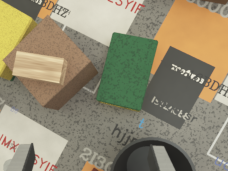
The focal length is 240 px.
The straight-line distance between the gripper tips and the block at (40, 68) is 15 centimetres.
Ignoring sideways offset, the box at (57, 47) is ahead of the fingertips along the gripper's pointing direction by 17 centimetres.
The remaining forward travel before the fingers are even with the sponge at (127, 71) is 17 centimetres.
